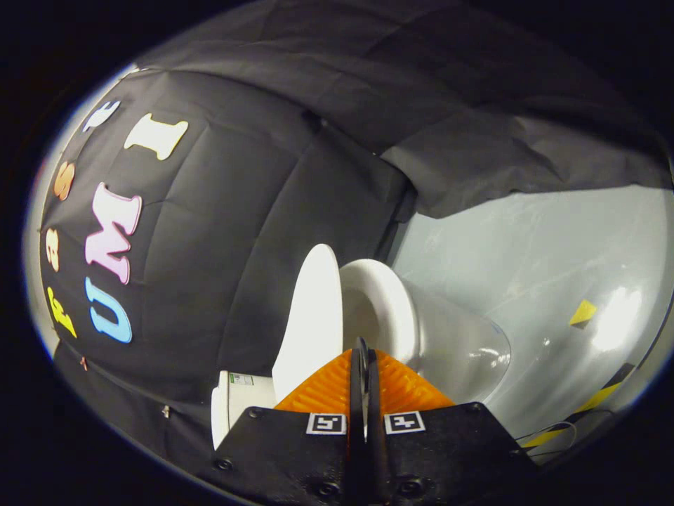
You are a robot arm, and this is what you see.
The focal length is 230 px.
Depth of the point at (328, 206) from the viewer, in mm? I'd say 727 millimetres.
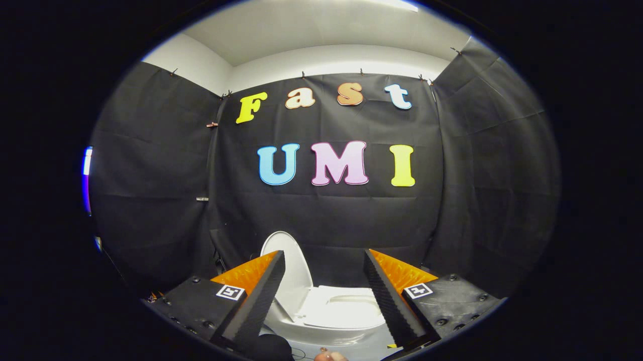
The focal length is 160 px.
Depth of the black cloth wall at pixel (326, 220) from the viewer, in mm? I'd say 975 millimetres.
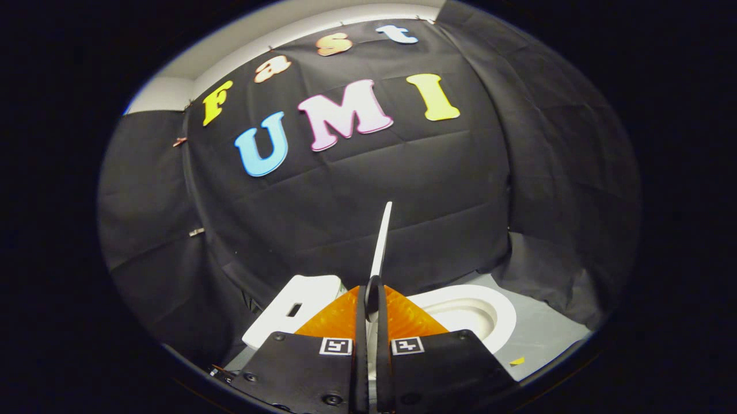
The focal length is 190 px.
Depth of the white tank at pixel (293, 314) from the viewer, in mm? I'd say 363 millimetres.
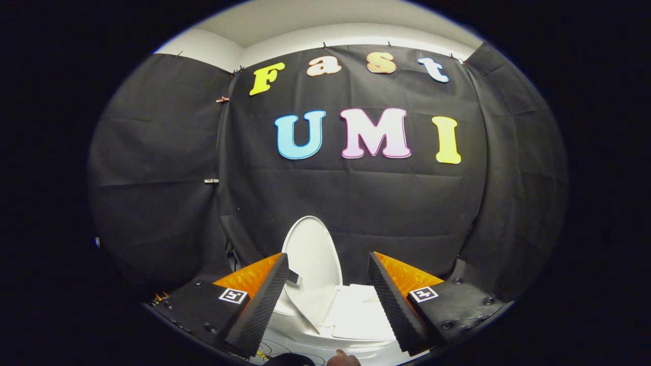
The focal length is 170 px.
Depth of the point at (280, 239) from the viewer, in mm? I'd say 946 millimetres.
